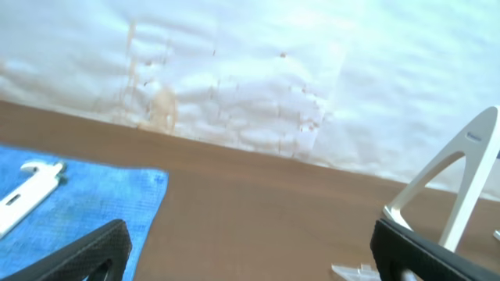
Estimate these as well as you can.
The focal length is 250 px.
How much approach distance remains between the fingertips and the pipette located at (23,198)?
A. 66.2 cm B. 27.0 cm C. 42.2 cm D. 17.2 cm

D

Looking down the gripper's axis, how far ahead of the tips is the cloth located at (93,207)?
A. 3.2 cm B. 19.9 cm C. 10.8 cm D. 5.9 cm

B

is the gripper right of the cloth located at (93,207)
A. No B. Yes

B

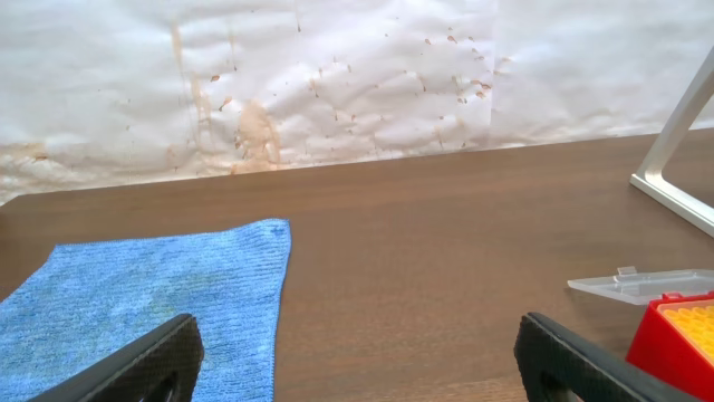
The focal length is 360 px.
How much approach distance remains between the fingertips and the cloth located at (146,307)?
A. 12.2 cm B. 18.8 cm

B

Looking down the gripper's axis, how far ahead of the tips is the box located at (681,336)?
A. 10.1 cm B. 14.6 cm C. 21.0 cm D. 7.0 cm

A

is the gripper right of the cloth located at (146,307)
A. Yes B. No

A

